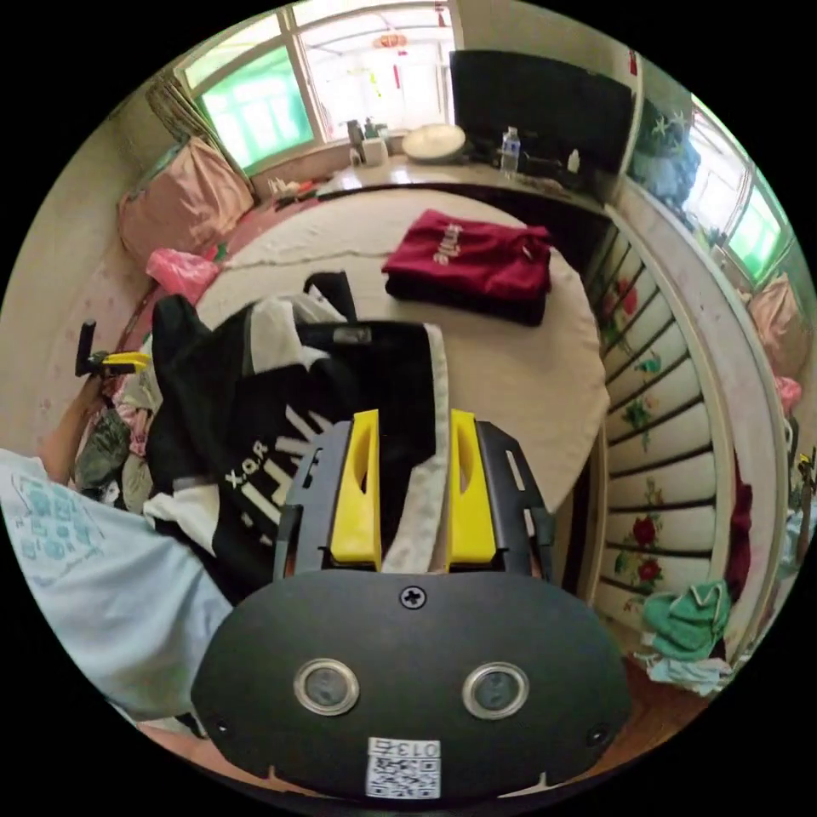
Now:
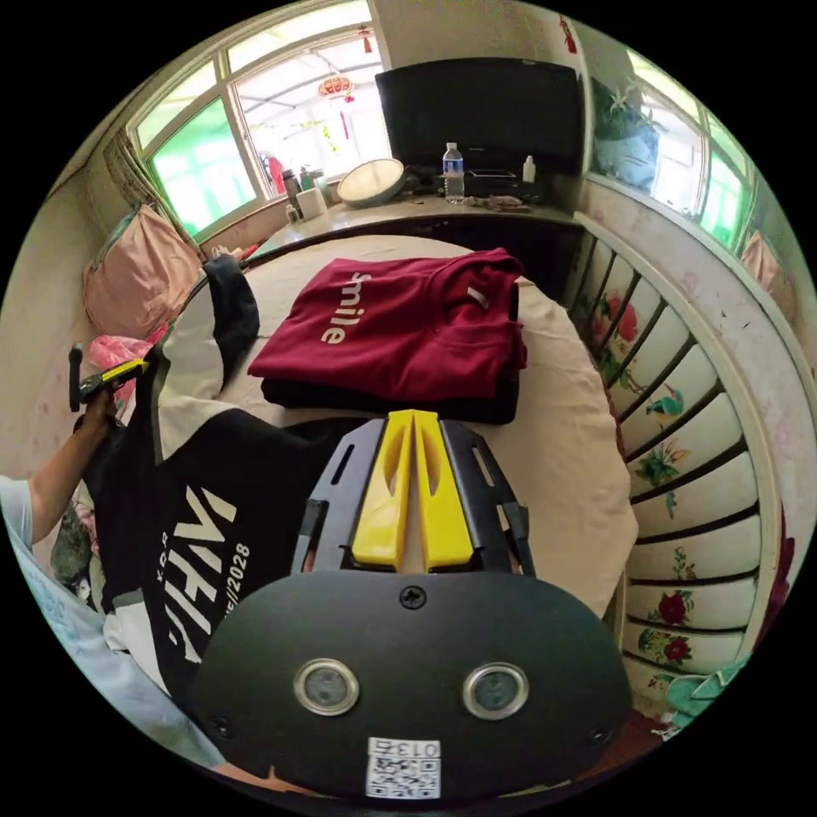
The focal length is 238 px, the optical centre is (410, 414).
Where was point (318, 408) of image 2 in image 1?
[420, 301]
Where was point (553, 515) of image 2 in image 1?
[559, 377]
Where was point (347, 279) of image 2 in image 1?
[445, 226]
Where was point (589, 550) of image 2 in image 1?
[580, 401]
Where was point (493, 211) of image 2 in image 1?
[539, 191]
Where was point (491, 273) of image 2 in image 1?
[536, 242]
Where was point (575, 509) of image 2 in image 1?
[572, 378]
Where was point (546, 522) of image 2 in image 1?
[555, 379]
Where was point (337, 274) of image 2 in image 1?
[437, 221]
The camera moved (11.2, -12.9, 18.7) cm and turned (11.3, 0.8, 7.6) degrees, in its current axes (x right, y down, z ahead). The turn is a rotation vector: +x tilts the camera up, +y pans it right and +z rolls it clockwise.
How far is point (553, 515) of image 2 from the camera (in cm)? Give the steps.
Match in image 1: (559, 377)
Lens distortion: too large to triangulate
Estimated depth: about 20.6 cm
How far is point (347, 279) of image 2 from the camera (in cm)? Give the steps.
Match in image 1: (445, 226)
Lens distortion: too large to triangulate
Estimated depth: about 30.5 cm
